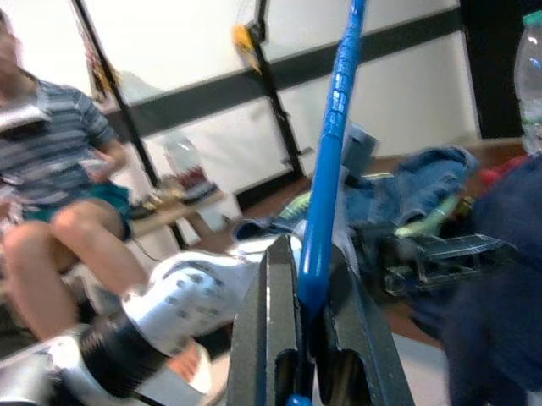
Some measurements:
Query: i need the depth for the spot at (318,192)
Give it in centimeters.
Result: 9.0 cm
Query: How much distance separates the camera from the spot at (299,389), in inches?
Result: 2.6 in
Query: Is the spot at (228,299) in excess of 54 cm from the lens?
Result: no
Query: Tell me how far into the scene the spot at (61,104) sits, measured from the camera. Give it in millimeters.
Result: 1169 mm
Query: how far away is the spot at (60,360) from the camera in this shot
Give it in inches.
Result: 8.7 in
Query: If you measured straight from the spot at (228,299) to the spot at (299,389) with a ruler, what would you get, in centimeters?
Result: 18.2 cm
